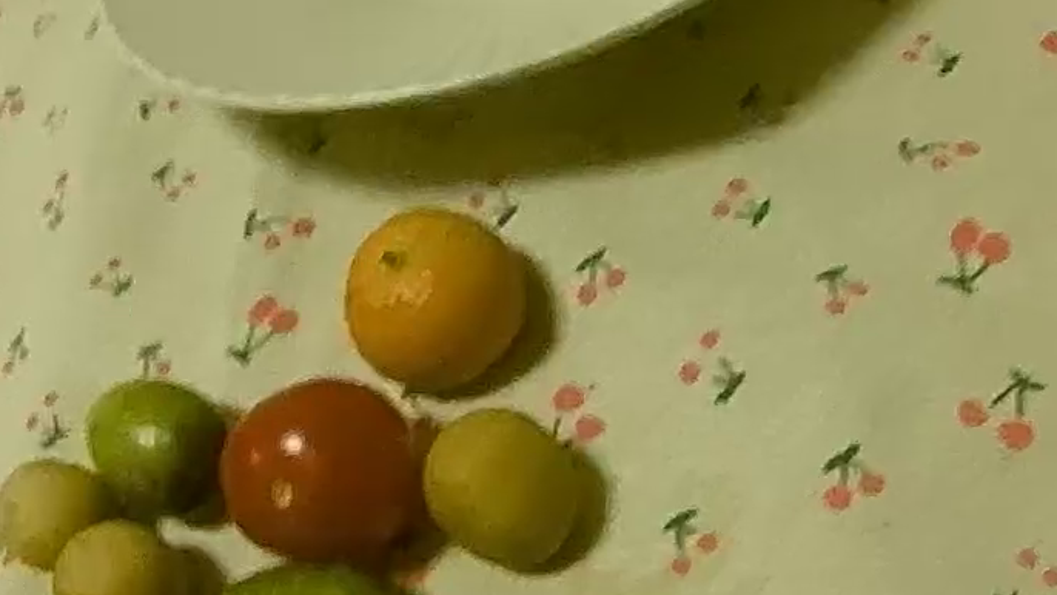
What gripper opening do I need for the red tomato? 3.6 cm.
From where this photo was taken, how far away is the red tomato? 19.9 cm.
